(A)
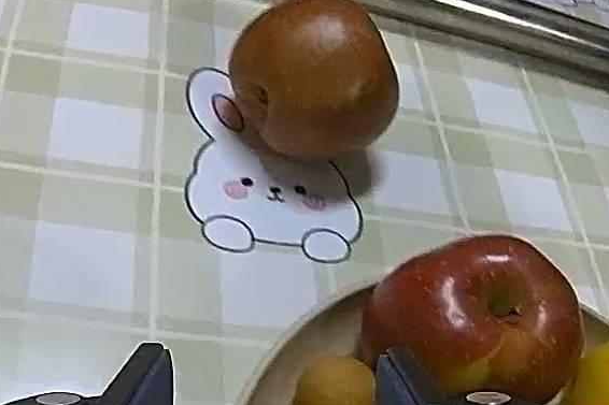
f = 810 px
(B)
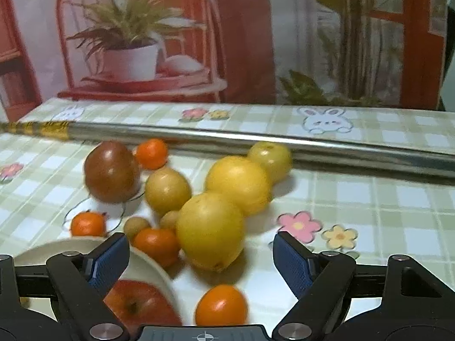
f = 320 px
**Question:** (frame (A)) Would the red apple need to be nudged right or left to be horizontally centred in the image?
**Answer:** left

